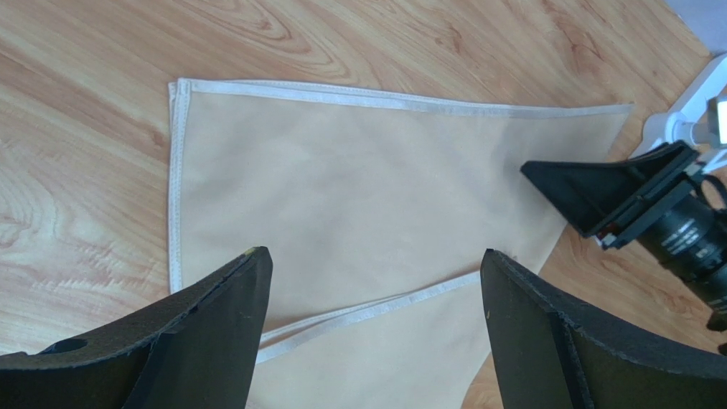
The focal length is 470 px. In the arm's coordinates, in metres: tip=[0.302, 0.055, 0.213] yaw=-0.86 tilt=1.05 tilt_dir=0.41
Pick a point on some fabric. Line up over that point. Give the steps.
Fabric: pixel (362, 179)
Going straight down, the gripper lands at: (244, 252)
Gap right in the picture ≈ 0.092 m
Gap up in the picture ≈ 0.058 m
Picture right, in the arm's axes = (cos(yaw), sin(yaw)) = (cos(-0.86), sin(-0.86)) = (0.652, -0.758)
Picture up, in the arm's axes = (-sin(yaw), cos(yaw)) = (0.758, 0.652)
Move = gap right × picture right + gap up × picture up = 0.092 × (0.652, -0.758) + 0.058 × (0.758, 0.652) = (0.104, -0.032) m
Goal = tip + move = (0.302, 0.055) + (0.104, -0.032) = (0.406, 0.023) m
Length of the move = √(0.104² + (-0.032)²) = 0.109 m
Lined up before moving (within 0.02 m)? 0.109 ≥ 0.02, so no
